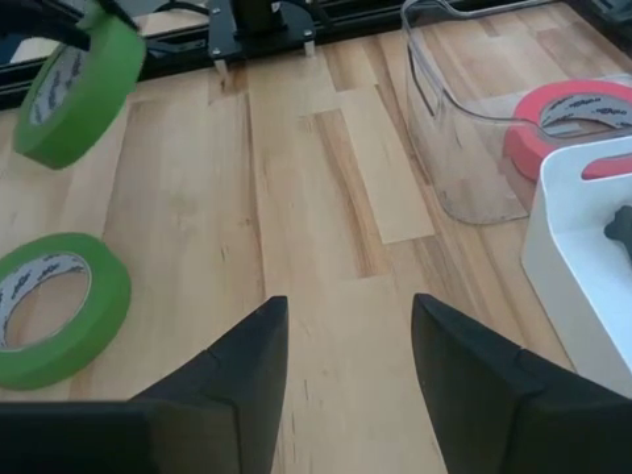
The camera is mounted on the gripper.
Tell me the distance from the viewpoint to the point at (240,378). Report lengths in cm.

6

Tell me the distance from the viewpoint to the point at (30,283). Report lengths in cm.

33

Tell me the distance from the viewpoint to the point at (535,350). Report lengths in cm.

26

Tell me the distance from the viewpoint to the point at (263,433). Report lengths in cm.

8

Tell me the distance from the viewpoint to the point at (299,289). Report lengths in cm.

31

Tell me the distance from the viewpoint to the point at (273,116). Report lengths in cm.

44

